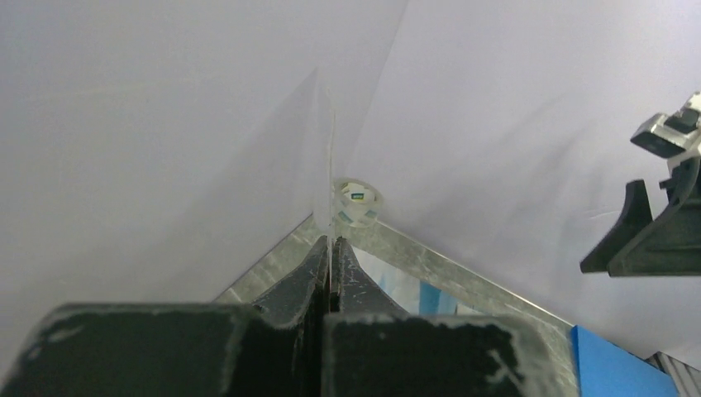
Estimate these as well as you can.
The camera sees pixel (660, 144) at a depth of 35.7 cm.
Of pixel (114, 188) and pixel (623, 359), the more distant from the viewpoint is pixel (623, 359).
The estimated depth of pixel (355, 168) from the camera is 77.2 cm.
